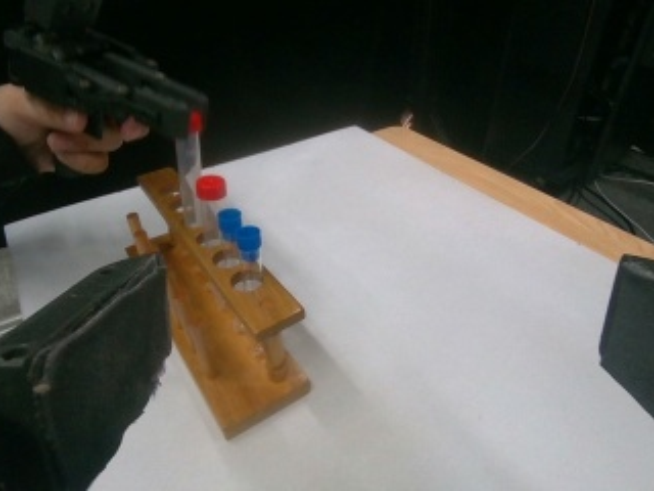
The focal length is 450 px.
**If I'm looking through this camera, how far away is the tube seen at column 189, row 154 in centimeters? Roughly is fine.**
32

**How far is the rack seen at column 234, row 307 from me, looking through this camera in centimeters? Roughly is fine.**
29

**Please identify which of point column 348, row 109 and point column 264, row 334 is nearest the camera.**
point column 264, row 334

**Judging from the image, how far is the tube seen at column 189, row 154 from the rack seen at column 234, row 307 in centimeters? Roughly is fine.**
12

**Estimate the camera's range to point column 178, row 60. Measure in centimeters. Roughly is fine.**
118

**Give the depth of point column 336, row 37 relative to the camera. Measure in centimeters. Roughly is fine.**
144

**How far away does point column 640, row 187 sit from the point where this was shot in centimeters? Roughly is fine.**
178

